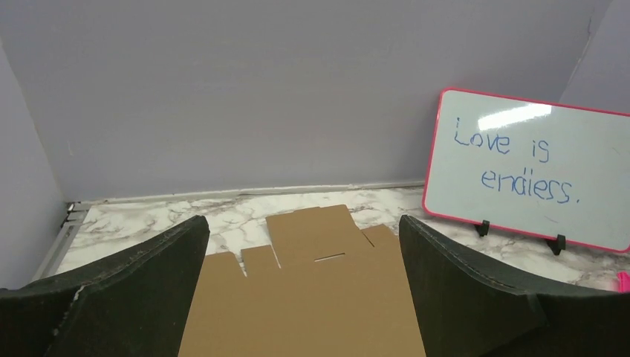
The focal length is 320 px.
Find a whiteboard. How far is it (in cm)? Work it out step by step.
Pixel: (528, 171)
Edges: (524, 232), (545, 103)
Apparent span = sqrt((545 - 524)**2 + (232 - 103)**2) = 131 px
Physical span ~ 29.3 cm
Distance from the camera = focal length * physical span / apparent span = 320 * 29.3 / 131 = 71.6 cm
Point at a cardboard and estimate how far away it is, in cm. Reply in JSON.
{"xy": [320, 305], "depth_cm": 49.2}
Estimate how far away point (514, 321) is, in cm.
6.4
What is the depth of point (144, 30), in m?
0.528
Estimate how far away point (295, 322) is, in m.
0.462
